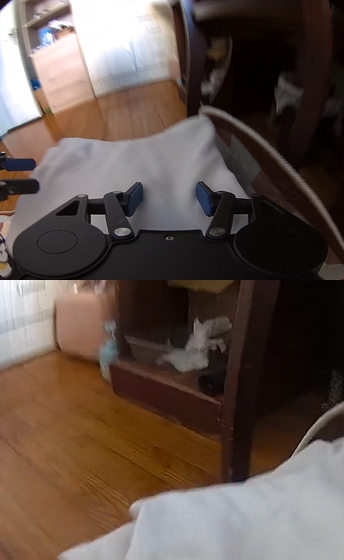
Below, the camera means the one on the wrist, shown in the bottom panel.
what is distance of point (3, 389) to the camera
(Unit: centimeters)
Roughly 105.2cm from the viewpoint.
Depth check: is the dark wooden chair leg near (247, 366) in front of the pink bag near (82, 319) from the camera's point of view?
Yes.
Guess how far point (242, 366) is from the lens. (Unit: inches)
Roughly 19.7in.
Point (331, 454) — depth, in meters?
Estimated at 0.284m.
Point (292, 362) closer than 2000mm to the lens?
Yes.
